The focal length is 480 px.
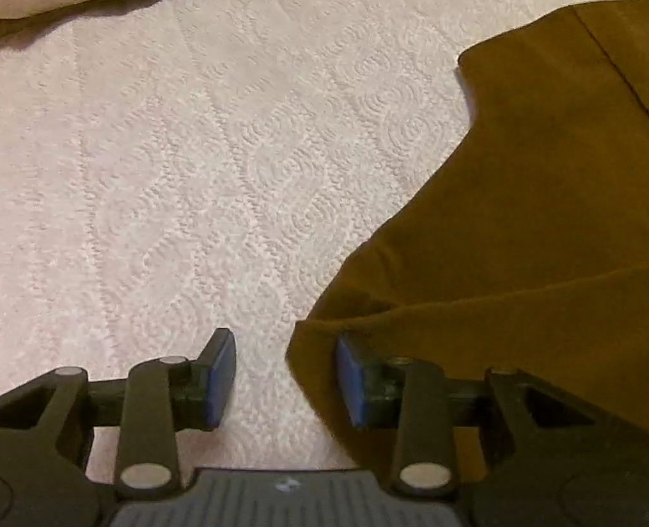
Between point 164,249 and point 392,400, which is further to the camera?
point 164,249

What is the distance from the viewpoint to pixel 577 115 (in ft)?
0.69

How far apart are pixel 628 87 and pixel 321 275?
206mm

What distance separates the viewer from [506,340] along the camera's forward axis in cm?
16.6

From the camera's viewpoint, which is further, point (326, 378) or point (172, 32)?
point (172, 32)

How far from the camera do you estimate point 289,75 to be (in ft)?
0.76

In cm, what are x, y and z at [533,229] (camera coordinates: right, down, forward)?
(8.8, -1.3, 18.6)

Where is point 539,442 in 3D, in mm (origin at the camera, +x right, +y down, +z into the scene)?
(35, 30, 69)

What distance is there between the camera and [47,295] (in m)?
0.18

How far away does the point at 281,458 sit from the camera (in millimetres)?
153

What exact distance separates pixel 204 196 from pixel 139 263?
41mm

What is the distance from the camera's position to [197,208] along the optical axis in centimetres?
19.9

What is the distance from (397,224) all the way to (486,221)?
0.04 m

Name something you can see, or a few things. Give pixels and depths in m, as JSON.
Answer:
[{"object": "pale quilted bed cover", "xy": [107, 176], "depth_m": 0.206}, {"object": "brown garment", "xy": [586, 216], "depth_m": 0.187}]

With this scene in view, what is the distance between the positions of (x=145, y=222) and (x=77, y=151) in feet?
0.21

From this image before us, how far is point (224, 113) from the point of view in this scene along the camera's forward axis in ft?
0.73

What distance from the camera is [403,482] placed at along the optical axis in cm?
6.3
